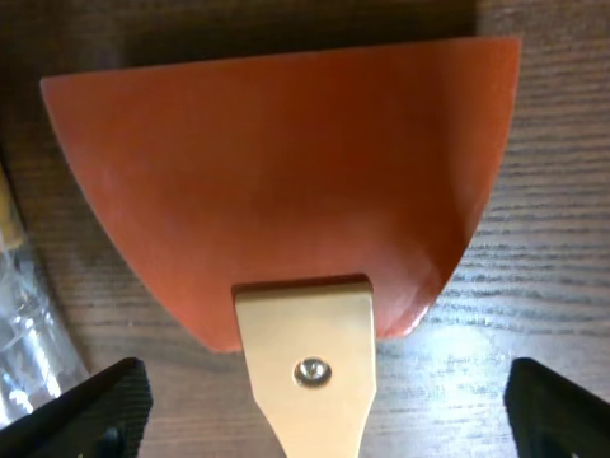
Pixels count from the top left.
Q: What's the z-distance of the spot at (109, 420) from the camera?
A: Its depth is about 8.1 cm.
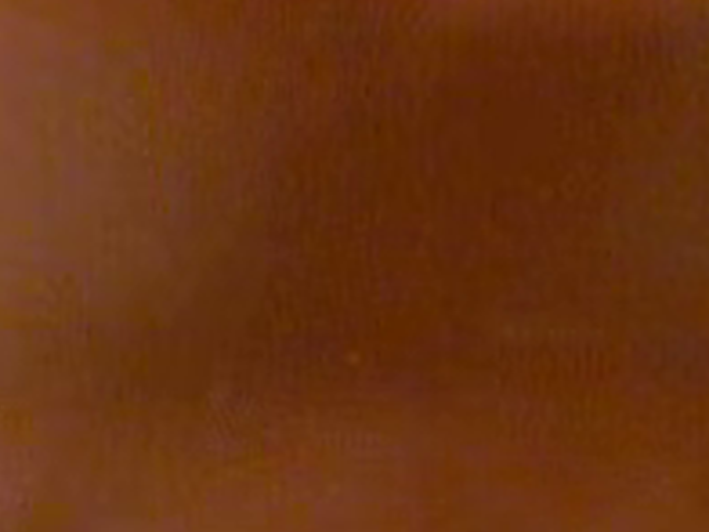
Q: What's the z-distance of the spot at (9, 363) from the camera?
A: Its depth is about 7.6 cm.
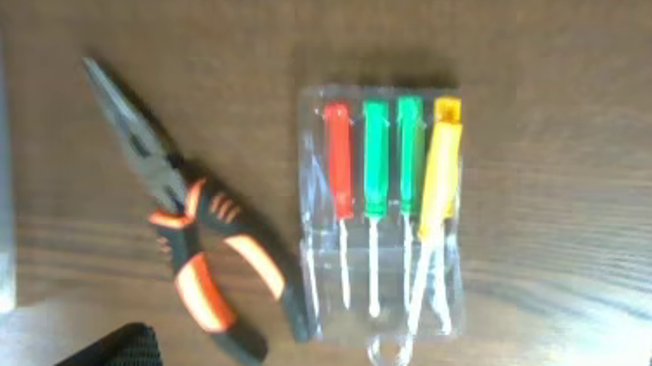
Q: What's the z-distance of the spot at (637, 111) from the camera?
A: Its depth is about 23.0 cm.
